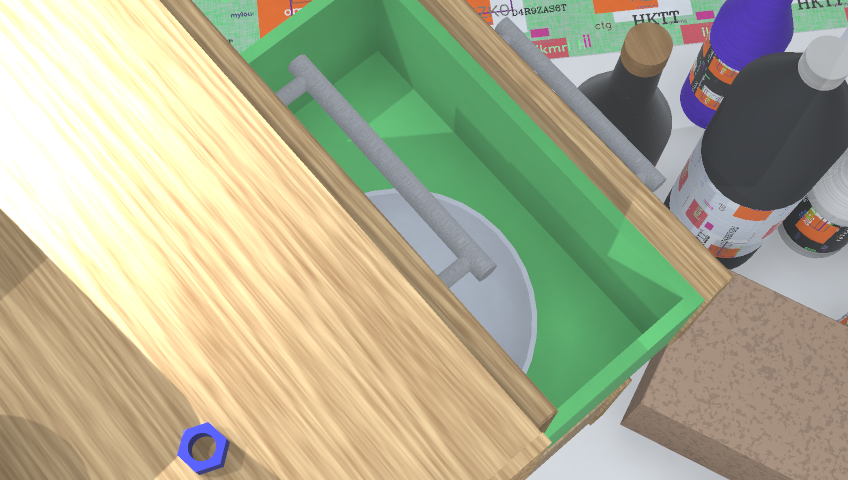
camera-nearest of the nut seen at (x=192, y=438) and the bottle seen at (x=764, y=148)	nut
the surface at (x=709, y=226) observed depth (centimeters)	92.5
camera depth of the surface at (x=160, y=273) (centimeters)	46.1
distance from camera to the surface at (x=705, y=96) (centimeters)	100.5
range the surface at (x=10, y=87) to the nut seen at (x=192, y=438) (centimeters)	16.6
which nearer the surface at (x=10, y=87) vs the surface at (x=835, y=375)	surface at (x=10, y=87)
